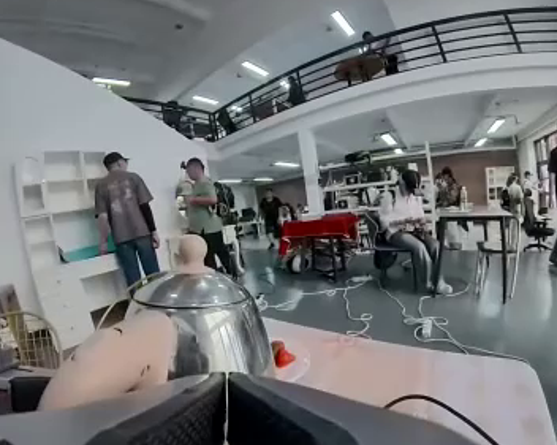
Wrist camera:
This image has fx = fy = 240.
**Question:** How far does the camera sit from the spot at pixel (84, 209), in meters?
**Answer:** Maybe 2.0 metres.

**Question:** How much distance lies between the spot at pixel (241, 87) and the spot at pixel (48, 170), point to point, in meters?
**Answer:** approx 7.0 metres

**Question:** How far off is the spot at pixel (48, 170) from whoever took this picture, in meters?
**Answer:** I'd estimate 1.7 metres.

**Question:** Looking at this photo, what's the depth of the spot at pixel (114, 184), in meters?
**Answer:** About 2.0 metres.

**Question:** What distance is the spot at pixel (144, 79) from the camera at, in meters?
**Answer:** The spot at pixel (144, 79) sits about 6.1 metres away.

**Question:** What's the camera depth reading for the spot at pixel (331, 73), in meters?
**Answer:** Roughly 4.5 metres.

